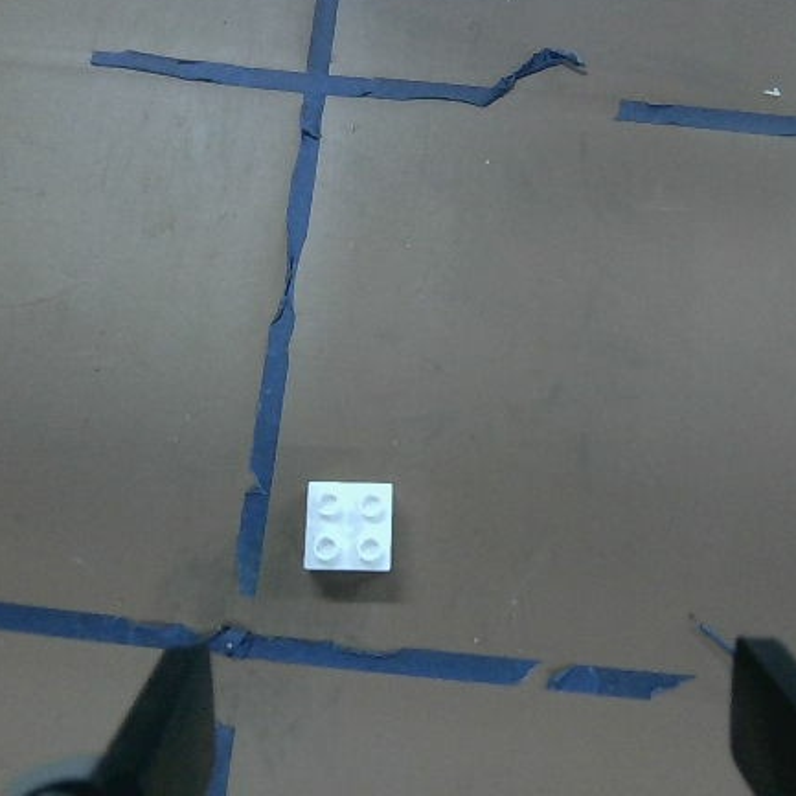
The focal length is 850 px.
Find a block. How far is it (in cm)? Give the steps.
Position in the image: (350, 515)
Endpoints: (347, 569), (350, 481)
Apparent size = √((350 - 347)² + (569 - 481)²) = 88 px
Real size ≈ 3.2 cm
Depth = focal length · real size / apparent size = 850 · 3.2 / 88 = 30.9 cm
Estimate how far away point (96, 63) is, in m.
0.383
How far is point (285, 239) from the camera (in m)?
0.362
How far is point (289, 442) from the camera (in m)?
0.341
